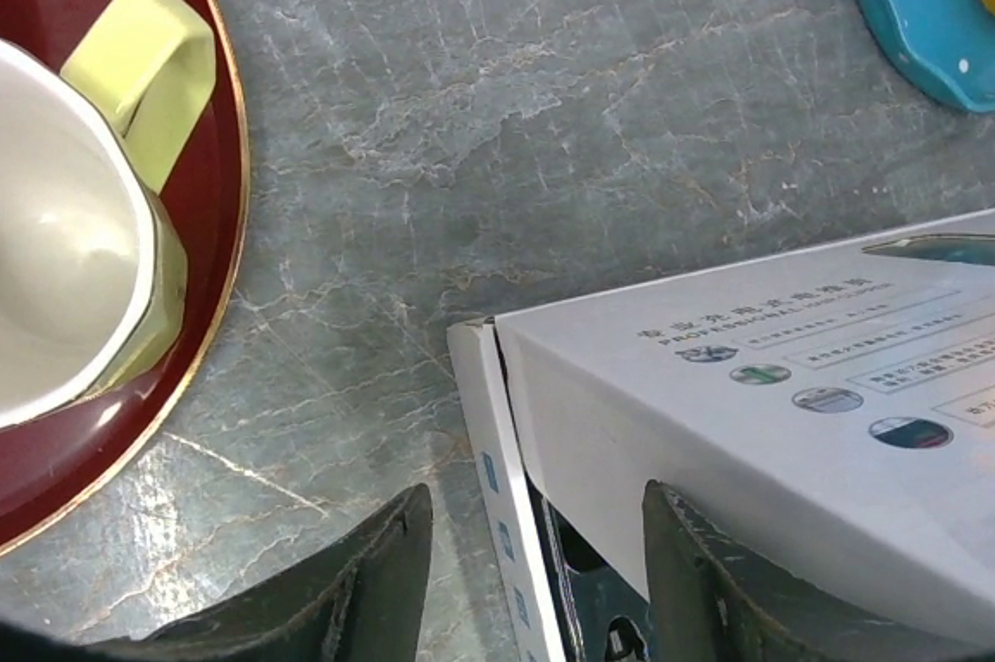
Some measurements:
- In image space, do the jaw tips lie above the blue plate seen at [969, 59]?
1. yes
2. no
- 2. no
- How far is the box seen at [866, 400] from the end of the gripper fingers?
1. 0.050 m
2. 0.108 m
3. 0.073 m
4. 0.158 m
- 3. 0.073 m
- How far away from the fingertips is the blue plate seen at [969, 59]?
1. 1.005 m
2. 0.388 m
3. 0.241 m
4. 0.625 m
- 2. 0.388 m
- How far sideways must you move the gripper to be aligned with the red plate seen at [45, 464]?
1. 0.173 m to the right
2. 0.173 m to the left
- 2. 0.173 m to the left
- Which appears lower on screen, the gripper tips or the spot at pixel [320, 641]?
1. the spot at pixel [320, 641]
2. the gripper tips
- 1. the spot at pixel [320, 641]
